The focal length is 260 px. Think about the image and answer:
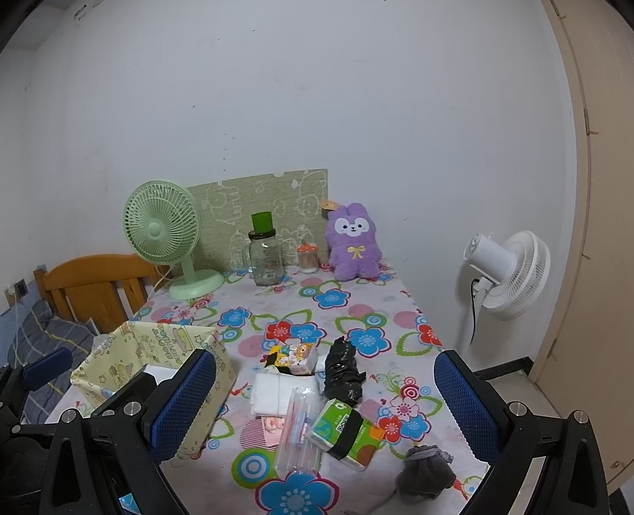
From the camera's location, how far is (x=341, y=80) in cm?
63.0

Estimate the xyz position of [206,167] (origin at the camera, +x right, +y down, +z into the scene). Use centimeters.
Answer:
(-32.9, -27.3, 70.8)

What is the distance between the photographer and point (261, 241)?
2.111 ft

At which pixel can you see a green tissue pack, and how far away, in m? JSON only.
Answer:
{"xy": [348, 433], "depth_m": 0.222}

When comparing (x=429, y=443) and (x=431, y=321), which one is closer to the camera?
(x=429, y=443)

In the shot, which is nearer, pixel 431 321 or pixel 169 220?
pixel 169 220

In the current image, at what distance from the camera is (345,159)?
712mm

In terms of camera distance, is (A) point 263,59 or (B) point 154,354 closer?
(B) point 154,354

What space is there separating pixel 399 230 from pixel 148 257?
2.342ft

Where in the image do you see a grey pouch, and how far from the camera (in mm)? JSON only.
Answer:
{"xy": [427, 475], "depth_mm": 161}

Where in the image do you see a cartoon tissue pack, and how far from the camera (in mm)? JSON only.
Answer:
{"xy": [295, 358], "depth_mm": 358}

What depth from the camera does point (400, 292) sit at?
1.896 feet

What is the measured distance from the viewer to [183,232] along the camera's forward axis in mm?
560

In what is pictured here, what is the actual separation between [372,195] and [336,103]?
294mm

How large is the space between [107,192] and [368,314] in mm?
954

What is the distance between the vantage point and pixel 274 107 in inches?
25.87

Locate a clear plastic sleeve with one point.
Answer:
[299, 433]

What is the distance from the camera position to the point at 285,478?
0.20 meters

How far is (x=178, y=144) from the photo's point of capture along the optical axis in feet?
2.22

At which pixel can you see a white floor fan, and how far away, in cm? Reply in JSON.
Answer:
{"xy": [510, 275], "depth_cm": 59.9}

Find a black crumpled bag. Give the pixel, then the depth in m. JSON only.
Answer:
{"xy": [342, 373], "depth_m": 0.319}

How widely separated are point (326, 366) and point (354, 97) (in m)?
0.69

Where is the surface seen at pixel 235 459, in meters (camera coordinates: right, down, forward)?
(-0.096, 0.229, 0.226)
